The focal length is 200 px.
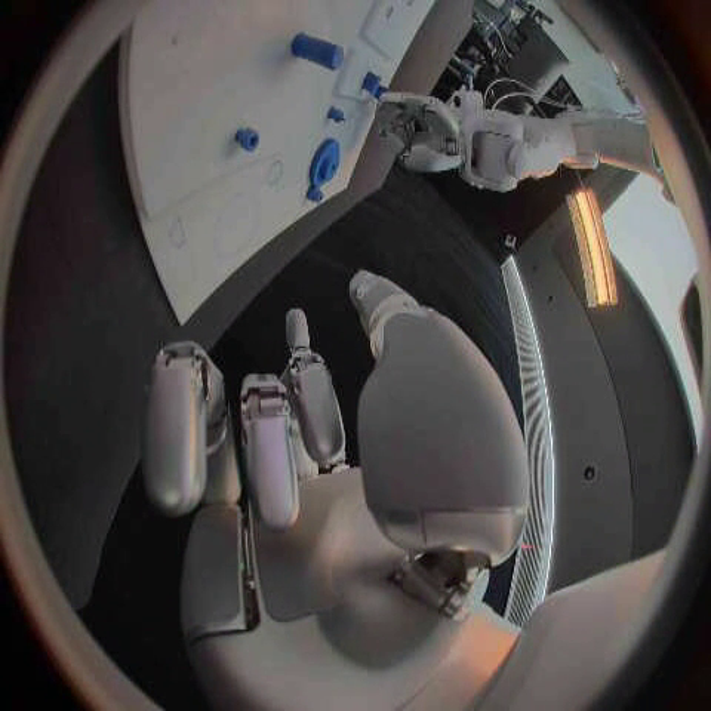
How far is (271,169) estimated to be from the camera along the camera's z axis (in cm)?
16.6

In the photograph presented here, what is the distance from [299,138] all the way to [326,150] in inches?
2.27

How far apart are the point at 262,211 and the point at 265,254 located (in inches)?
3.38

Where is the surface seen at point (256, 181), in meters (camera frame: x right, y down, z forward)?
(-0.093, -0.140, 0.159)

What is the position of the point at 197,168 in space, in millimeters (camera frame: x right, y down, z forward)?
(-104, -103, 90)

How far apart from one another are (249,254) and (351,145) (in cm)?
24.1

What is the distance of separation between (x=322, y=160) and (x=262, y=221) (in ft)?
0.343

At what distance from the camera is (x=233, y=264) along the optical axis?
20.7 centimetres

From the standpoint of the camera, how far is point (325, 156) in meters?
0.218

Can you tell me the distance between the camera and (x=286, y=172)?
191 mm

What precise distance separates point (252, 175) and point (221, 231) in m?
0.053

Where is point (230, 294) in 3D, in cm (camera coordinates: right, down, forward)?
(-16.7, -6.9, 24.7)

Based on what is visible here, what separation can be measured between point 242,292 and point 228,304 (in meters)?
0.028

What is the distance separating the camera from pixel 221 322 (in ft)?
0.860

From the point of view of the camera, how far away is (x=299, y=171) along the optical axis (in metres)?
0.212

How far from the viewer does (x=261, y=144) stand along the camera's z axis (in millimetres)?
130

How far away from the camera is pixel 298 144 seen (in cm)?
17.3

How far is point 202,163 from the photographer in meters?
0.091
